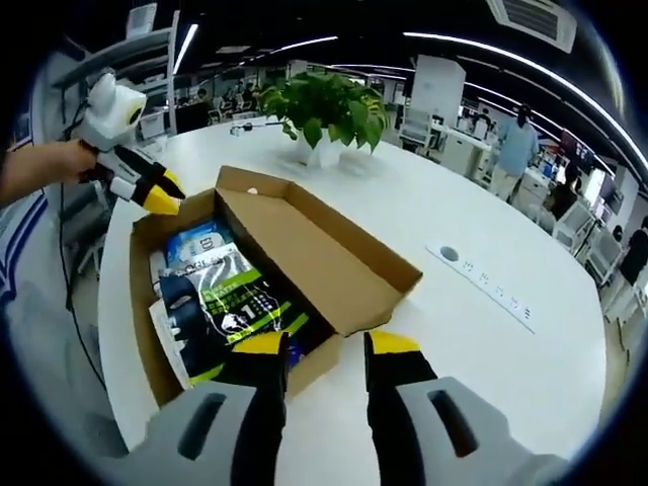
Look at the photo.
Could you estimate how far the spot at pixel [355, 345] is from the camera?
Roughly 22.6 cm.

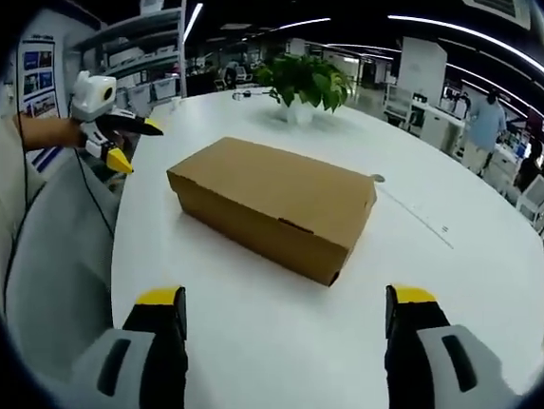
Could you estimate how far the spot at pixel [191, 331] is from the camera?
Roughly 19.3 cm.

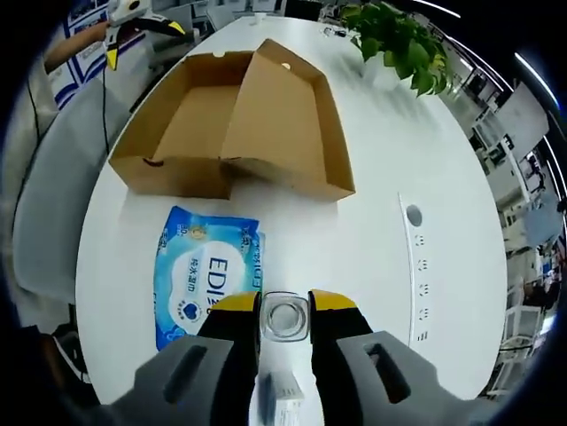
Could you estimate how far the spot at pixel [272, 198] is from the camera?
Roughly 25.0 cm.

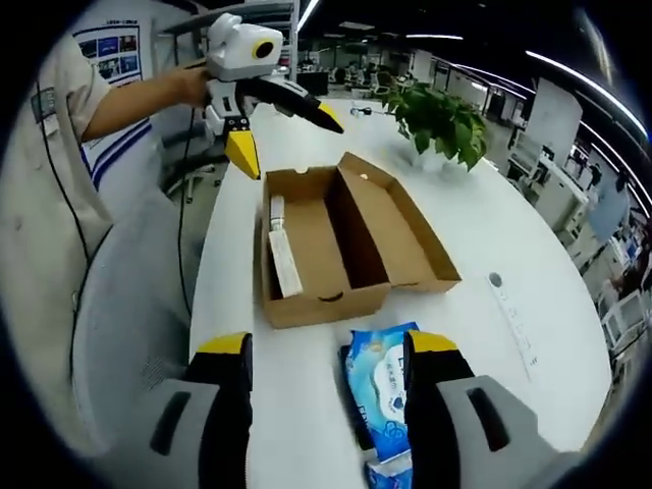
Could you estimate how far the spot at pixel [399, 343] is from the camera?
Roughly 24.5 cm.

